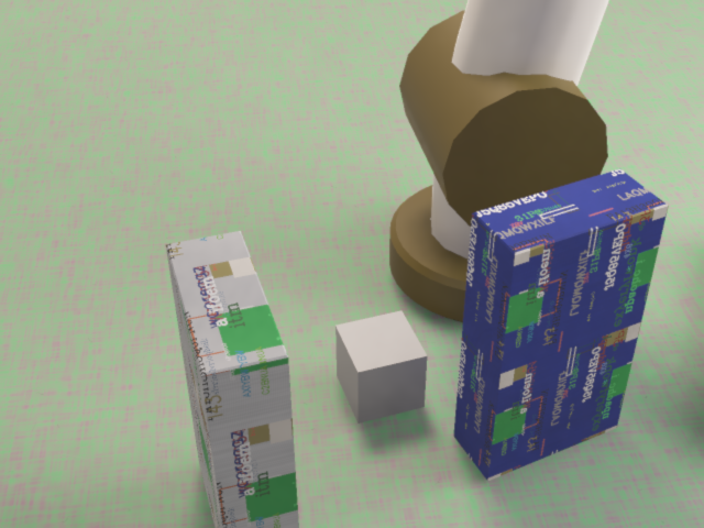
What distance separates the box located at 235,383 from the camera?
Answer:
16.0 in
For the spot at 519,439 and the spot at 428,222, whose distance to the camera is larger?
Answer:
the spot at 428,222
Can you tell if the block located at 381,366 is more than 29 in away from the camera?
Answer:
no
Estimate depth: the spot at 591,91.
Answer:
35.9 in
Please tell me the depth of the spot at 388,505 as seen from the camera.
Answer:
21.3 in
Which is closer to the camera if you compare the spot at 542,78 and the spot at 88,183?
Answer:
the spot at 542,78
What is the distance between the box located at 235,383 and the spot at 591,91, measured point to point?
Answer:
24.0 in
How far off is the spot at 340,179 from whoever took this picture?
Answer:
31.4 in
